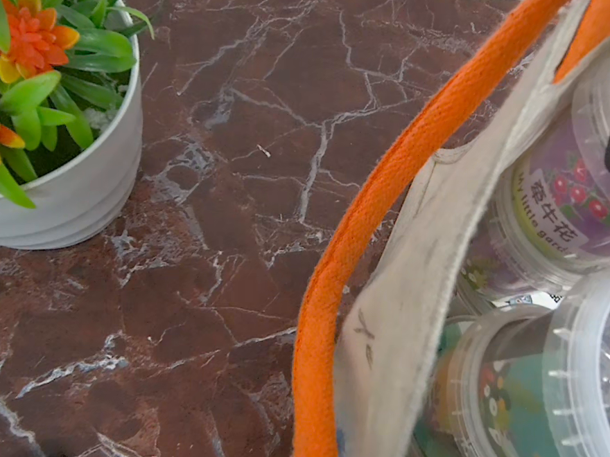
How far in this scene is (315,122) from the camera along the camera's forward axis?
0.36 metres

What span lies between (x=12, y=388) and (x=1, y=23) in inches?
7.95

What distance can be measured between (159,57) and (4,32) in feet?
0.73

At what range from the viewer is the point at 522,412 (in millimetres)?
134

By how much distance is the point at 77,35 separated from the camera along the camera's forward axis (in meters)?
0.19

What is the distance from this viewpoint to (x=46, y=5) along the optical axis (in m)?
0.18

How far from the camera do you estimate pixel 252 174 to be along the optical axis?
0.34 meters

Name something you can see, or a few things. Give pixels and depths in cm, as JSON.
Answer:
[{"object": "flower pot", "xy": [63, 195], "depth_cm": 21.7}]

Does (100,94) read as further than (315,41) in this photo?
No

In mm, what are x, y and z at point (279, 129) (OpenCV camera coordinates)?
(-17, -70, 358)

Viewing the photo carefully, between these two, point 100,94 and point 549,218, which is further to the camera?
point 100,94

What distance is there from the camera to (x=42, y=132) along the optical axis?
0.662 feet

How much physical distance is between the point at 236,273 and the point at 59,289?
10.2 centimetres

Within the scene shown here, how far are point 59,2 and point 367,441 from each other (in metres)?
0.19

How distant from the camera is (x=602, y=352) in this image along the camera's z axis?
0.11m

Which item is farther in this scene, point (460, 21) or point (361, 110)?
point (460, 21)

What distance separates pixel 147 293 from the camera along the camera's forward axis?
0.30 meters

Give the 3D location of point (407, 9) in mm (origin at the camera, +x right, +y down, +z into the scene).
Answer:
(97, -190, 420)
